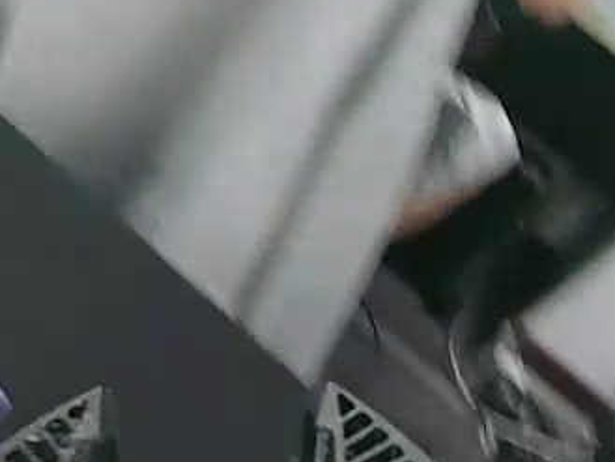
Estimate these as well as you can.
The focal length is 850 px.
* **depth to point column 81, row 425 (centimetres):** 11.7
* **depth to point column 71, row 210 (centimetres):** 49.9
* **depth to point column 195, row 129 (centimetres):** 68.8
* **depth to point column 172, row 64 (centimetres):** 65.8
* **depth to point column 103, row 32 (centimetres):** 62.7
